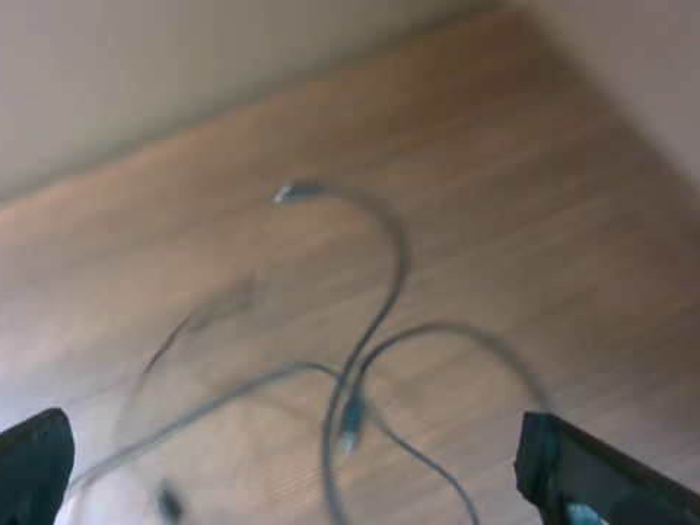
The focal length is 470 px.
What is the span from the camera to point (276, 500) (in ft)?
1.208

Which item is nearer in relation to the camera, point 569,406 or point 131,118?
point 569,406

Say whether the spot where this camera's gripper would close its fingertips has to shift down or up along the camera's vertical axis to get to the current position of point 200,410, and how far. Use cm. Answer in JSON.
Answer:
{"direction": "down", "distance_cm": 9.1}

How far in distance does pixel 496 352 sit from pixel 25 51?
46.4cm

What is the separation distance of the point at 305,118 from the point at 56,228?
0.282 metres

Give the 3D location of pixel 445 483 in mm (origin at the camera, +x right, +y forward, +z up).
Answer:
(74, 381, -174)

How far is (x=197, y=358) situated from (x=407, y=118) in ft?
1.075

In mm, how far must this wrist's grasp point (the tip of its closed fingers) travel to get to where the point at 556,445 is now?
47

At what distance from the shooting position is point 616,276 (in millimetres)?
457

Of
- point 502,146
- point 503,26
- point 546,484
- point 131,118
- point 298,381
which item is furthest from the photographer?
point 503,26

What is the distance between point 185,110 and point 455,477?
434 mm

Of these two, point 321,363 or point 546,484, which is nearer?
point 546,484

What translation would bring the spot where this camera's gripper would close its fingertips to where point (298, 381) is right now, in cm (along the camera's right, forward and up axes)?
(-3.5, 31.1, -6.8)

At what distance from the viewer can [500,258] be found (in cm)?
45.9

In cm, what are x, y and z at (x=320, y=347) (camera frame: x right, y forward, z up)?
(-2.7, 41.7, -7.5)

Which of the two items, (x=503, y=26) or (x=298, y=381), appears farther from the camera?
(x=503, y=26)

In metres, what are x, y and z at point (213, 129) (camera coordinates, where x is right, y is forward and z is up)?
(-0.149, 0.501, 0.145)

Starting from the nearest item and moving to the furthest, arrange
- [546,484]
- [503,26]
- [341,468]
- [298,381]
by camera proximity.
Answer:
[546,484] → [341,468] → [298,381] → [503,26]

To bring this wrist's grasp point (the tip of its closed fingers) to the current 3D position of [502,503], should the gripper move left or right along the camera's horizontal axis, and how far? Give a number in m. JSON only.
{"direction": "right", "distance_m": 0.127}

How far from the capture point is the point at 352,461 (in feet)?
1.257

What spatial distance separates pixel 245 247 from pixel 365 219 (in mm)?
119

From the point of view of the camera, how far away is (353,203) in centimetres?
47.4

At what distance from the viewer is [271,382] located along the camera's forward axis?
40.3cm

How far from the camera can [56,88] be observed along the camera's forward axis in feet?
1.279

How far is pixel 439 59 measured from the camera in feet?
1.808

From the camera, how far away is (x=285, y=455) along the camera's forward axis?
15.00 inches

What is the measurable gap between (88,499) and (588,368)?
429mm
